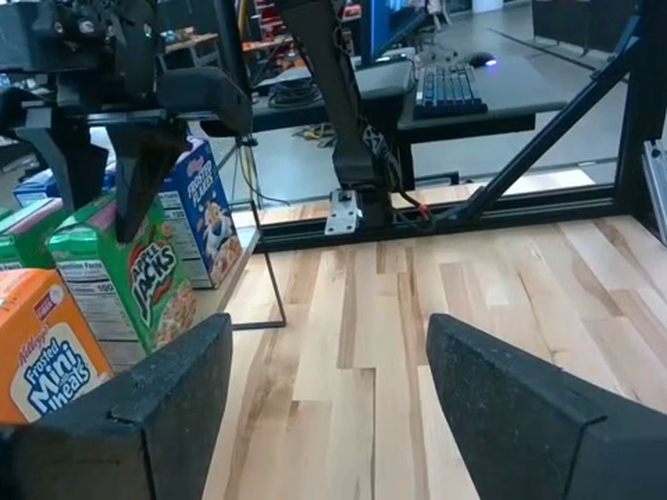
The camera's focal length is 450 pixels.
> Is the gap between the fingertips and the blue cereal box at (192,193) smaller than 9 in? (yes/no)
no
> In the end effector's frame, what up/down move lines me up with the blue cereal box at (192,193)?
down: 1.1 in
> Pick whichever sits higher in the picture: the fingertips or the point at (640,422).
the fingertips
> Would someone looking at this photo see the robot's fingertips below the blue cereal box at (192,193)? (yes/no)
yes
